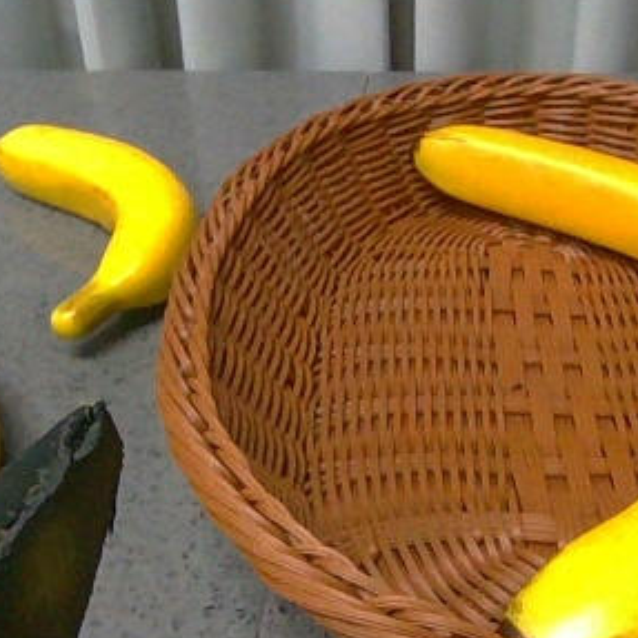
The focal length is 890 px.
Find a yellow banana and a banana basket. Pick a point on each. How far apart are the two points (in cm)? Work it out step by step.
Yellow banana: pixel (632, 207), depth ≈ 37.5 cm
Banana basket: pixel (419, 385), depth ≈ 32.8 cm
Difference in the image plane ≈ 11.4 cm
Depth difference = 37.5 - 32.8 = 4.7 cm
Distance = √(difference in the image plane² + depth difference²) = √(11.4² + 4.7²) = 12.3 cm
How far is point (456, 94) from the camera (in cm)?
43.8
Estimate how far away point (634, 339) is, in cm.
35.0
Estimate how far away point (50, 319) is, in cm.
38.6
